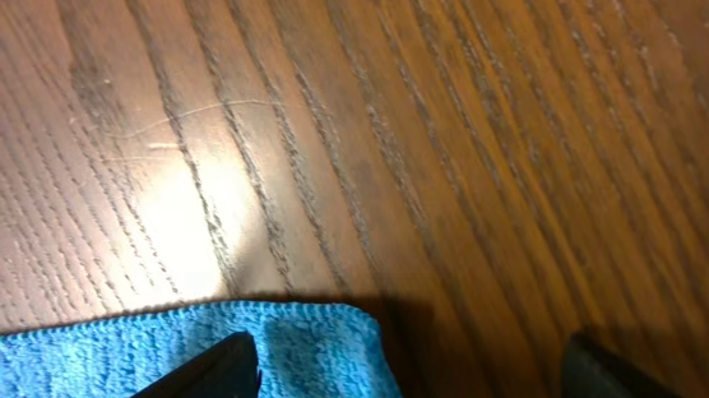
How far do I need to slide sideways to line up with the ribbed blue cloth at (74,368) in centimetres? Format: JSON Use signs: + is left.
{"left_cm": 8.7}
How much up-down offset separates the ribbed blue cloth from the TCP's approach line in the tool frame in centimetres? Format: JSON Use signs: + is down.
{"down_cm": 1.1}
